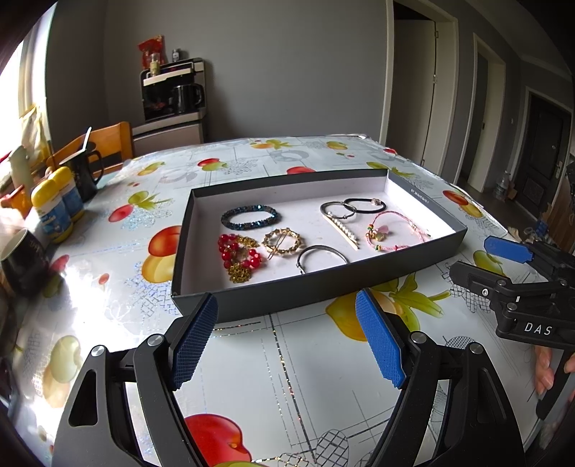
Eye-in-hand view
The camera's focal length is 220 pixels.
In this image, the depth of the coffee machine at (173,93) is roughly 94.4 cm.
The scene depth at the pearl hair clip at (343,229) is 24.8 cm.
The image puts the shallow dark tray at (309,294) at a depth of 16.5 cm.
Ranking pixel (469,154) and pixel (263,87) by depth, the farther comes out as pixel (469,154).
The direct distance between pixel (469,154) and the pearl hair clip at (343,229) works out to 330.4 cm.
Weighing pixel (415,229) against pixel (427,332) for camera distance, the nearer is pixel (427,332).
